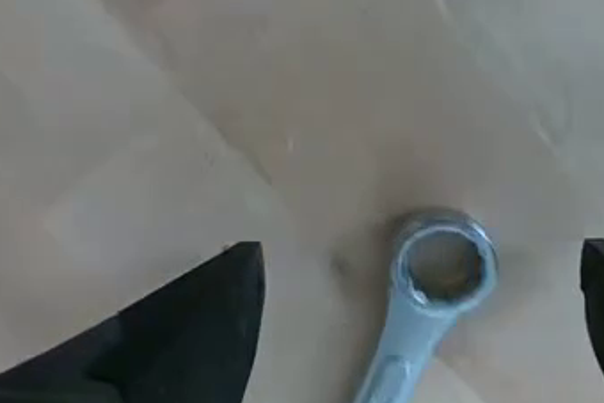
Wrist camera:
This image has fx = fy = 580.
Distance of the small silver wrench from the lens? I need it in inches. 5 inches.
